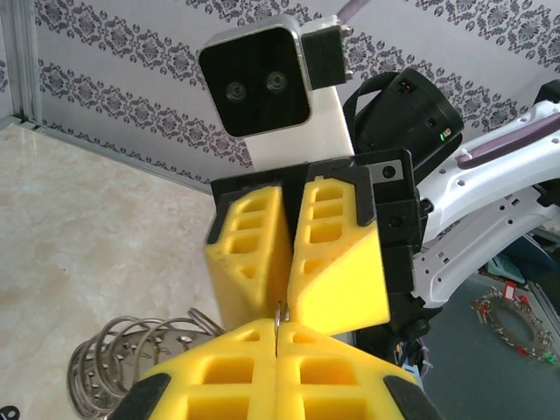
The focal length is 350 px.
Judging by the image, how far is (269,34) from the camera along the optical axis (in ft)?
0.451

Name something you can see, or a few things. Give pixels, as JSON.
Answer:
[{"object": "keyring", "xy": [278, 317]}]

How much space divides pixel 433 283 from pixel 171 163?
0.593 metres

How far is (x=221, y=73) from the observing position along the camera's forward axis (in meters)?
0.148

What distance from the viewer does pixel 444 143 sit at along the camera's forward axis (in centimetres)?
21.8

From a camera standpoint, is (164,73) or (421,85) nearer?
(421,85)

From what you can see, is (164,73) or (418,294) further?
(164,73)

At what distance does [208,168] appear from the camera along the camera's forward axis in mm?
783

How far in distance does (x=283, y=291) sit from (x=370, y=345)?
0.486 metres

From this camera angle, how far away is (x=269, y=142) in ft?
0.553

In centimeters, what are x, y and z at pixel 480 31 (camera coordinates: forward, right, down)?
(56.7, 34.5, -30.2)

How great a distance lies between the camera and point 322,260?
0.100m

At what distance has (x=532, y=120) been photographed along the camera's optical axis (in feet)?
1.028

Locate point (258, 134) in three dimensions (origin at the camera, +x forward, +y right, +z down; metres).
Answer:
(0.165, -0.007, -0.038)

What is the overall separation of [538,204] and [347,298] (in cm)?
37.8

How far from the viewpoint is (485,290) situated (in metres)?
0.801

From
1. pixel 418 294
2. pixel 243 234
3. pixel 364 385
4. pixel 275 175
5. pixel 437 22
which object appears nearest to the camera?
pixel 364 385

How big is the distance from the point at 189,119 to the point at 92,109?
0.213m
